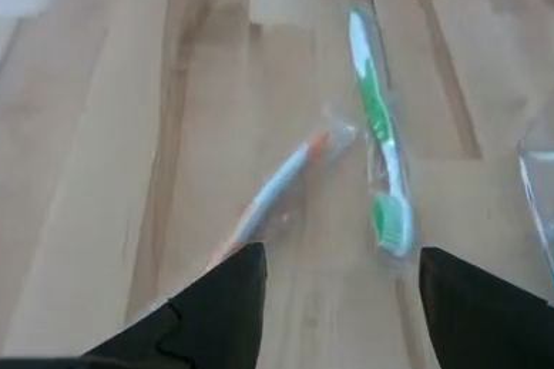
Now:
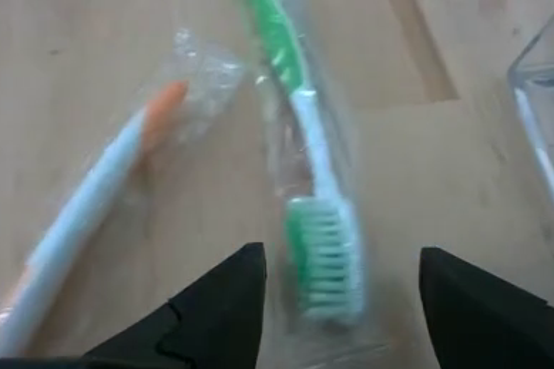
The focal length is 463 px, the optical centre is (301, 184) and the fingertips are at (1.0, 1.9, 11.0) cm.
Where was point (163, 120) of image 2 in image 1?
[315, 150]
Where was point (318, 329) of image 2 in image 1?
[382, 253]
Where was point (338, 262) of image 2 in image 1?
[398, 225]
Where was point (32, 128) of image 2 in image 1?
[252, 147]
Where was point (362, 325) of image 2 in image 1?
[405, 256]
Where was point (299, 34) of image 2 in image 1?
[390, 115]
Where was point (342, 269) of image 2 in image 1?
[399, 228]
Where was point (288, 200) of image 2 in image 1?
[375, 193]
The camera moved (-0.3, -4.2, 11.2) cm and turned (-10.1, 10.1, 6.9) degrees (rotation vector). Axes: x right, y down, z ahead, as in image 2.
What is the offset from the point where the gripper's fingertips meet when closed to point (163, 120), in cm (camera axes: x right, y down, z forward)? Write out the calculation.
Same point in image 1: (315, 150)
Lens distortion: small
Without the rotation = (315, 150) rotated by (10.1, -10.1, -6.9) degrees = (223, 69)
Shift in x = 223 − 163 = 60 px
Pixels from centre = 223 − 301 = -78 px
Depth = (focal length × move right − pixels from centre × move ahead) / shift = (463 × (-0.3) − (-78) × 11.2) / 60 = (-138.9 − (-873.6)) / 60 = 734.7 / 60 = 12.2 cm
Right of the camera = (x − centre x) × depth / focal length = (163 − 301) × 12.2 / 463 = -3.6 cm
Down from the camera = (y − centre y) × depth / focal length = (120 − 184) × 12.2 / 463 = -1.7 cm
From the fingertips = (right, down, depth) − fingertips = (-3.6, -1.7, 12.2) − (1.0, 1.9, 11.0) = (-4.6, -3.6, 1.2) cm
Between the fingers? no
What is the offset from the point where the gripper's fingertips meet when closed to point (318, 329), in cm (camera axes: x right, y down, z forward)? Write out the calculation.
Same point in image 1: (382, 253)
Lens distortion: small
Without the rotation = (382, 253) rotated by (10.1, -10.1, -6.9) degrees = (302, 165)
Shift in y = 165 − 329 = -164 px
Pixels from centre = 165 − 184 = -19 px
Depth = (focal length × move down − pixels from centre × move ahead) / shift = (463 × (-4.2) − (-19) × 11.2) / (-164) = (-1944.6 − (-212.8)) / (-164) = -1731.8 / (-164) = 10.6 cm
Right of the camera = (x − centre x) × depth / focal length = (318 − 301) × 10.6 / 463 = 0.4 cm
Down from the camera = (y − centre y) × depth / focal length = (329 − 184) × 10.6 / 463 = 3.3 cm
From the fingertips = (right, down, depth) − fingertips = (0.4, 3.3, 10.6) − (1.0, 1.9, 11.0) = (-0.6, 1.4, -0.4) cm
Between the fingers? maybe
